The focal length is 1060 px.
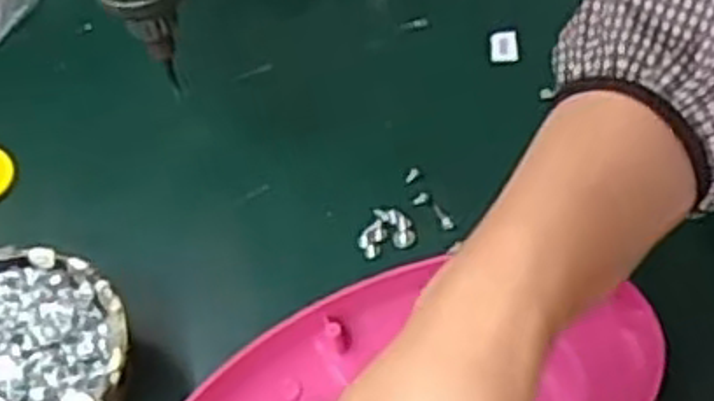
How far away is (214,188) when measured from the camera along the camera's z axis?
0.54m

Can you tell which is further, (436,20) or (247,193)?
(436,20)

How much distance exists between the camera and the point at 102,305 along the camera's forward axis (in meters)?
0.45

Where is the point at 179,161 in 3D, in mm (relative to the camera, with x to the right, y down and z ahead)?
(-92, -20, 551)

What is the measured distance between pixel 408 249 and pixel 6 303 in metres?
0.18

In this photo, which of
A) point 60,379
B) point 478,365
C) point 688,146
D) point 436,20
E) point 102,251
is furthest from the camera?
point 436,20

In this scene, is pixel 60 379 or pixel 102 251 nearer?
pixel 60 379

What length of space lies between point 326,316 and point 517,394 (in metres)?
0.14

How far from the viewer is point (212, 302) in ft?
1.63

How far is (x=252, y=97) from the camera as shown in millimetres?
569

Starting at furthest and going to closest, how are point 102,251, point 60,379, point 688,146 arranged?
point 102,251, point 60,379, point 688,146

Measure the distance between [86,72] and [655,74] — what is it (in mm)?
361

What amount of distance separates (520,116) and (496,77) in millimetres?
30

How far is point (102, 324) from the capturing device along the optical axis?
0.45m

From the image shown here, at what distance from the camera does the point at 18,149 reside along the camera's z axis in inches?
22.50

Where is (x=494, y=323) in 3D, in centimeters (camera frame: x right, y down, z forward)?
(3.9, 3.5, 30.0)

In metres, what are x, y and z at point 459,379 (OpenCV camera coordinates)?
(0.029, 0.050, 0.294)

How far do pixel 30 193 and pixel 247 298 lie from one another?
0.460 ft

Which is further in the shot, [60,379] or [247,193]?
[247,193]

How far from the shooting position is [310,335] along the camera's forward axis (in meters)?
0.42

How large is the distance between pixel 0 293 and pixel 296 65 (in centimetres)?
20.1

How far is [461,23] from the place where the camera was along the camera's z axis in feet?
1.92

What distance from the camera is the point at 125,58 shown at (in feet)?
1.98
